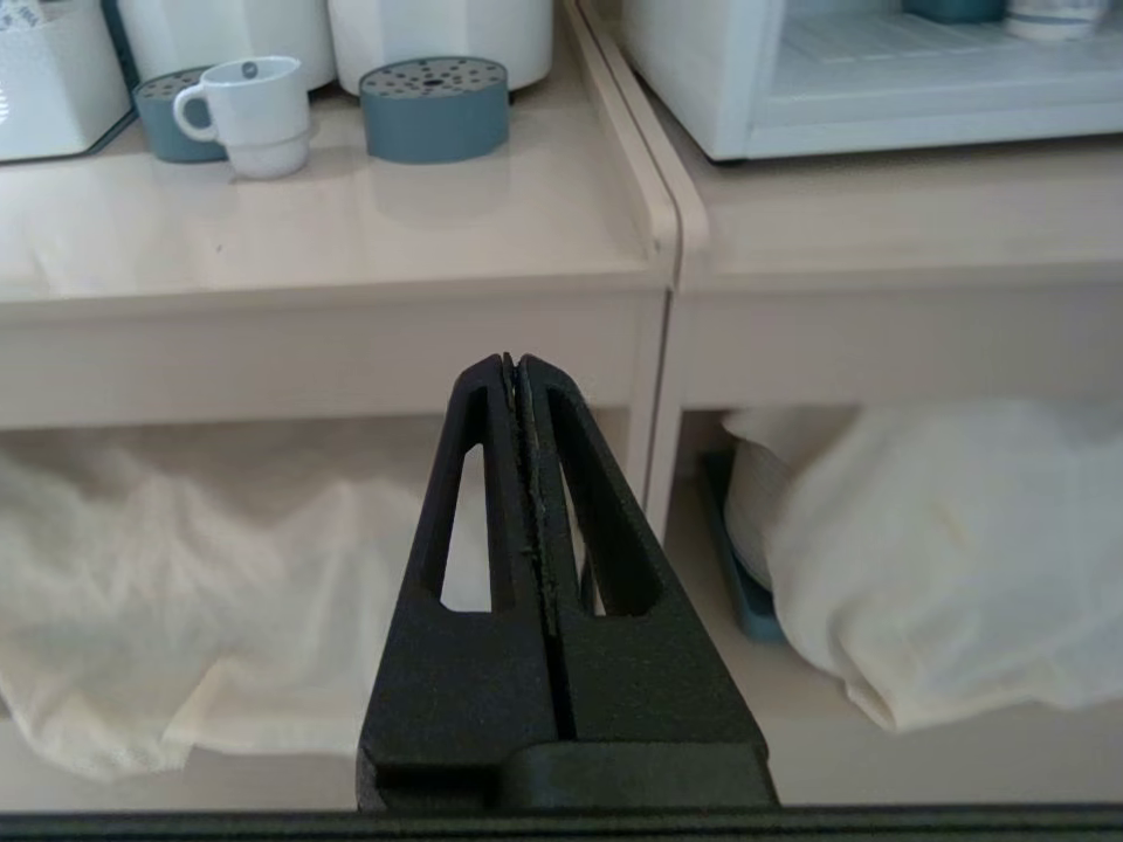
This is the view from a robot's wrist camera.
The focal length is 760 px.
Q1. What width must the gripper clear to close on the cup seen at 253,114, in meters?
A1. I'd estimate 0.096 meters.

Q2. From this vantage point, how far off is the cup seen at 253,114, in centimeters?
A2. Maybe 54.5 centimeters.

